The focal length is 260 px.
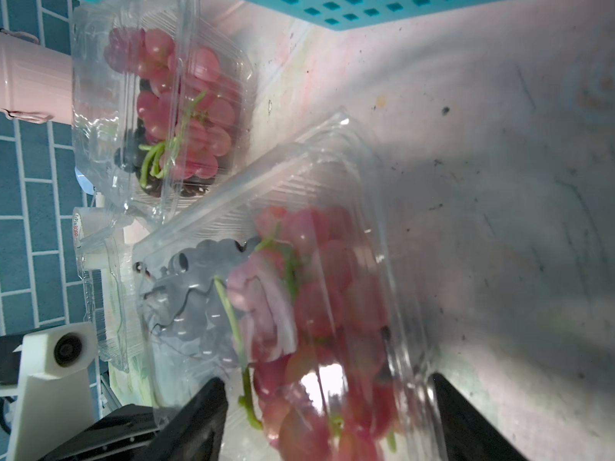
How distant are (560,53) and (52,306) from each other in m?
0.750

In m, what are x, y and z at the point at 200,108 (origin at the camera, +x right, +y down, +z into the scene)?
(-0.067, -0.071, 0.166)

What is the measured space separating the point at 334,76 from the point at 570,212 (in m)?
0.123

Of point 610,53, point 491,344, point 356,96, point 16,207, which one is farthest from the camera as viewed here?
point 16,207

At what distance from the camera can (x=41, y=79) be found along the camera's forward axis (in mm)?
355

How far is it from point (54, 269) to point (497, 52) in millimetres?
714

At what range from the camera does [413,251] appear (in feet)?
0.407

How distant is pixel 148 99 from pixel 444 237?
18.8 centimetres

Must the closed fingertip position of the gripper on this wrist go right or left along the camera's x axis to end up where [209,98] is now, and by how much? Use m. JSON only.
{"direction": "left", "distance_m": 0.066}

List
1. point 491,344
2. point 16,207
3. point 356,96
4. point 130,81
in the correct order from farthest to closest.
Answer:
point 16,207 → point 130,81 → point 356,96 → point 491,344

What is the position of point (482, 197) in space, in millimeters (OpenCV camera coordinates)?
(73, -13, 105)

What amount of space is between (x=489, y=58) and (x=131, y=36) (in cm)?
20.4

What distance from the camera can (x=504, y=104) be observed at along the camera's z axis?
0.099 meters

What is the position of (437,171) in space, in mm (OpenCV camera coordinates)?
(59, -25, 116)

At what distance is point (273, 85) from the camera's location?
0.180m

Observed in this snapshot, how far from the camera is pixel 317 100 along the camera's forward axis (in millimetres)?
156

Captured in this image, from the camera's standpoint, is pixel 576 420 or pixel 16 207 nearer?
pixel 576 420

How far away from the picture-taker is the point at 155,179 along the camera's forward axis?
17.5 cm

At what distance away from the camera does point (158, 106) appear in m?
0.167

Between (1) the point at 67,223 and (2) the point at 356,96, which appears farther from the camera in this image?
(1) the point at 67,223

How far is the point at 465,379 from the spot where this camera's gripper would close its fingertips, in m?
0.070

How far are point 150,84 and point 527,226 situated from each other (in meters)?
0.213

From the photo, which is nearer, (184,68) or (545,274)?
(545,274)

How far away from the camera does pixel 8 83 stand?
338 millimetres

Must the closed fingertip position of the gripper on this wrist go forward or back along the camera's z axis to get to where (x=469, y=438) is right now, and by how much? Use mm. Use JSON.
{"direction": "back", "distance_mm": 31}

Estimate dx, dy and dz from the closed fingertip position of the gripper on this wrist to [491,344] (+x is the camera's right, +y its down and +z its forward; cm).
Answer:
(7.3, -0.8, 1.1)

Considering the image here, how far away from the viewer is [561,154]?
8.9 cm
